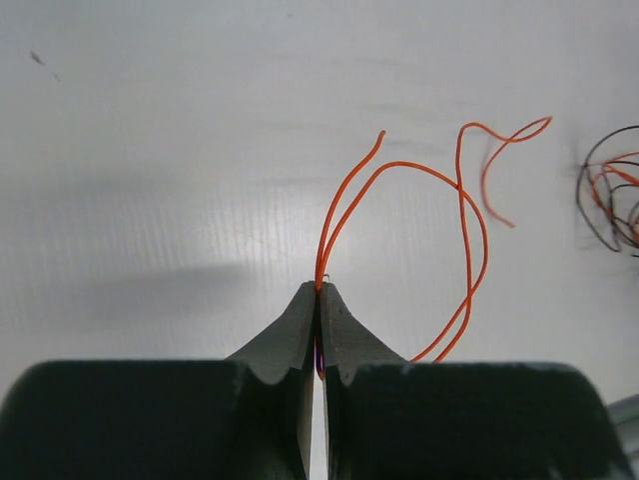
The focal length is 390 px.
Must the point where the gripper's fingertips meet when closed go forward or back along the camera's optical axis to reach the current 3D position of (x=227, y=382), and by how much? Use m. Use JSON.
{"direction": "back", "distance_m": 0.116}

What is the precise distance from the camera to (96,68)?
0.644 ft

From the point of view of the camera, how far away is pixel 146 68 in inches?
8.05

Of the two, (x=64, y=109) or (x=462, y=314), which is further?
(x=462, y=314)

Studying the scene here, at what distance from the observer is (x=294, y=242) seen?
235 mm

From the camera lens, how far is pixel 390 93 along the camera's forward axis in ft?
0.841

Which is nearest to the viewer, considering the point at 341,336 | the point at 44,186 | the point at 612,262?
the point at 341,336

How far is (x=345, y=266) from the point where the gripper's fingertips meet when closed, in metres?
0.099

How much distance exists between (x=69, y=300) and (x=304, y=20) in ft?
0.669

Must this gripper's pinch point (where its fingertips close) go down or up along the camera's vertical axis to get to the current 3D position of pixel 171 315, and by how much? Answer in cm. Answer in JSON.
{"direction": "down", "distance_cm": 2.0}

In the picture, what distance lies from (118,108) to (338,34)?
0.137 meters

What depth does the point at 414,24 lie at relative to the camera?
10.31 inches

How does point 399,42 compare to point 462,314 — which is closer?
point 399,42

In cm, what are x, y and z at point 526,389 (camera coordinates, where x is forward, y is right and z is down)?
(3.2, 1.7, 1.2)

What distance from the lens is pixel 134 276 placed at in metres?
0.204

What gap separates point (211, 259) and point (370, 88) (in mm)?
147

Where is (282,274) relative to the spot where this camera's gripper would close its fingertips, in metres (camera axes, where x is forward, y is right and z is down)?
(0.083, -0.022, 0.000)

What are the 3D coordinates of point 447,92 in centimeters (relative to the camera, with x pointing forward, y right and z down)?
(27.2, 8.8, -10.7)

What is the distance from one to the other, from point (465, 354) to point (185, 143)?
0.234m

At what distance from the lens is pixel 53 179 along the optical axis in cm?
19.1

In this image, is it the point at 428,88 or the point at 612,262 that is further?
the point at 612,262

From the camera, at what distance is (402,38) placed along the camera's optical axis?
0.850ft

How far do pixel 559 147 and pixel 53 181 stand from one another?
347 mm

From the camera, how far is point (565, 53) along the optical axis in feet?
1.022

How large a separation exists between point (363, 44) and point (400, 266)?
0.145 m

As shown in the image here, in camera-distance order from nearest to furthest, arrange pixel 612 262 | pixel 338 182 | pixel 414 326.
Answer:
1. pixel 338 182
2. pixel 414 326
3. pixel 612 262

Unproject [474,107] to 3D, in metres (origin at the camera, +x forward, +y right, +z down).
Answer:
(0.281, 0.110, -0.100)
